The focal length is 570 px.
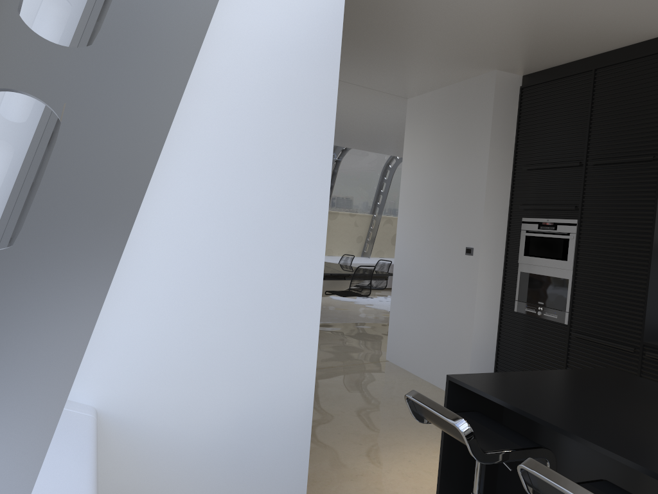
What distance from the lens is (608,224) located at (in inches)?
162

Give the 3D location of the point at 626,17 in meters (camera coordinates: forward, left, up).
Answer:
(3.55, -1.85, 1.43)

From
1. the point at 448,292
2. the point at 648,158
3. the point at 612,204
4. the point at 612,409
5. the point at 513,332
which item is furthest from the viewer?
the point at 448,292

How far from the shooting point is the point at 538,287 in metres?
4.69

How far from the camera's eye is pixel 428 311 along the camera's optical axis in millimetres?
5656

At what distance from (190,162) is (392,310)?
4.21 meters

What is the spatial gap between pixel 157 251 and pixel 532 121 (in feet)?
11.9

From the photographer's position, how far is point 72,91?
785 millimetres

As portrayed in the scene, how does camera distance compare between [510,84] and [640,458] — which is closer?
[640,458]

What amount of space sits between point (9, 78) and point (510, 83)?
15.8ft

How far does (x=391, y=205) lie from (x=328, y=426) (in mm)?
9714

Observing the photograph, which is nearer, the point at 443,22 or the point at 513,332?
the point at 443,22

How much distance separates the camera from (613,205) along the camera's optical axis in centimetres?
408

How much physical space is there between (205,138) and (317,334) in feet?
3.45

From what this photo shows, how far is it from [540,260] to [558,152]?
0.89 metres

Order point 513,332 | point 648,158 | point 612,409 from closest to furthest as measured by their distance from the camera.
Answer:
point 612,409
point 648,158
point 513,332

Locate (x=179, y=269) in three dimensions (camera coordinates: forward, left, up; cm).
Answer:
(249, 65, -10)

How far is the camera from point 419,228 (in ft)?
19.3

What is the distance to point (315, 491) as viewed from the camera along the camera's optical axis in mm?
3146

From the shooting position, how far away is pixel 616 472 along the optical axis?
6.84ft

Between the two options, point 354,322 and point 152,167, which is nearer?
point 152,167

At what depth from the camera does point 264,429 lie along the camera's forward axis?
2.69 meters

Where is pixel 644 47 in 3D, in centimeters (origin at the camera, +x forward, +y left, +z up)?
(393, -217, 138)
